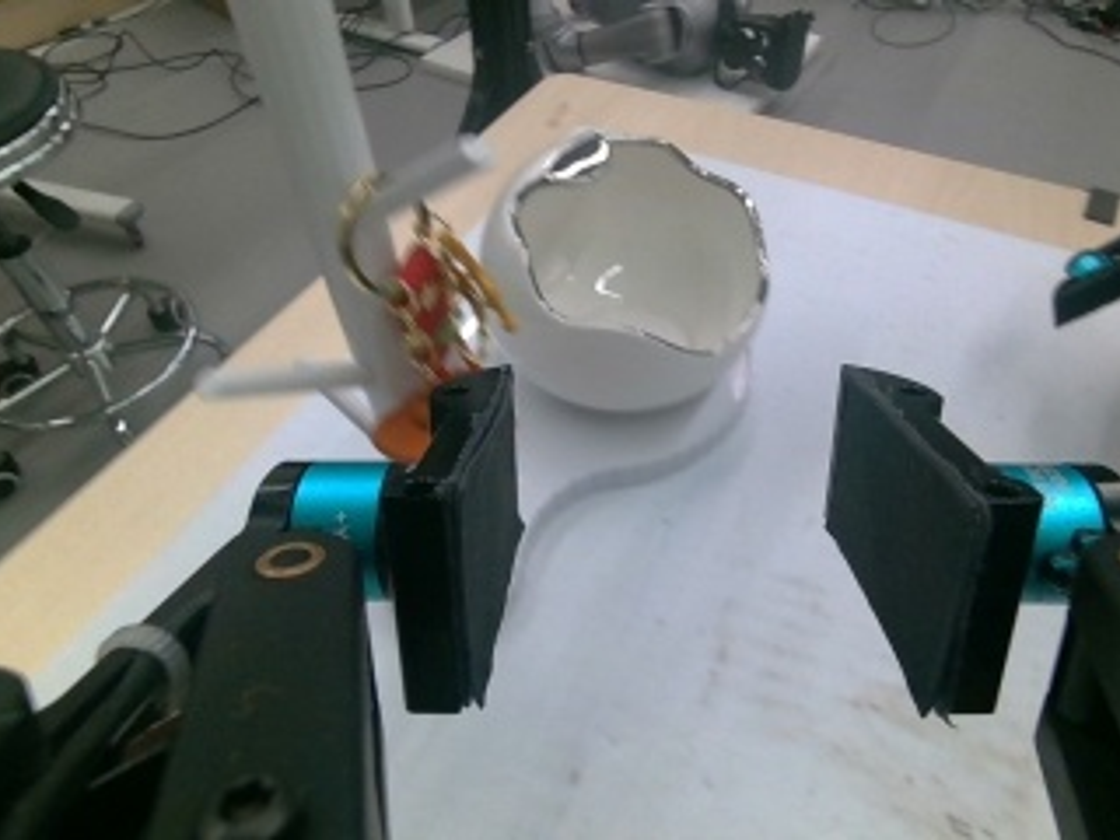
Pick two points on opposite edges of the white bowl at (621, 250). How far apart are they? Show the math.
True size ≈ 12.9 cm
Opposite edges: (624, 138), (624, 411)
Apparent size = 411 - 138 = 273 px
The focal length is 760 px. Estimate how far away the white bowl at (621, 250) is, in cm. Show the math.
Distance from the camera = focal length * true size / apparent size = 760 * 12.9 / 273 = 35.9 cm
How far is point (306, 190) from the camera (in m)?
0.174
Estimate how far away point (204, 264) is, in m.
1.445
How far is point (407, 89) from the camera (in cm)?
188.8
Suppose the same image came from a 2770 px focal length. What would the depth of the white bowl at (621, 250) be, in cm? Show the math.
Distance from the camera = focal length * true size / apparent size = 2770 * 12.9 / 273 = 130.9 cm
